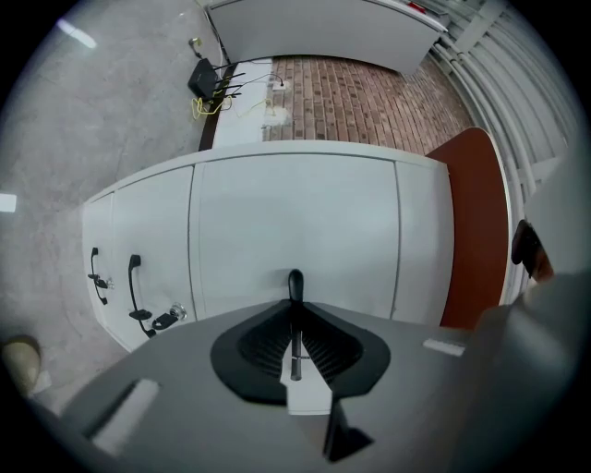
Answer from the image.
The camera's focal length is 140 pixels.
Can you tell me which is farther away, the spot at column 310, row 136 or the spot at column 295, row 332? Use a full sentence. Answer: Between the spot at column 310, row 136 and the spot at column 295, row 332, the object deeper in the scene is the spot at column 310, row 136.
How far away from the viewer does the spot at column 319, row 311 sit? Use a full sentence. Answer: The distance between the lens and the spot at column 319, row 311 is 8.7 centimetres.
Say which is nearer to the lens: the spot at column 183, row 144 or the spot at column 399, row 137. Use a full sentence. Answer: Comparing the spot at column 183, row 144 with the spot at column 399, row 137, the nearer to the camera is the spot at column 183, row 144.
Please determine how far apart the spot at column 310, row 136 and the spot at column 295, row 332 are. Reply in plain English. Answer: Straight-line distance, the spot at column 310, row 136 to the spot at column 295, row 332: 82.4 centimetres.
Distance from camera to the spot at column 283, row 130: does it exceed 100 centimetres? Answer: no
Camera distance of the spot at column 334, row 127? Use a full sentence. Answer: The spot at column 334, row 127 is at a depth of 64.3 centimetres.
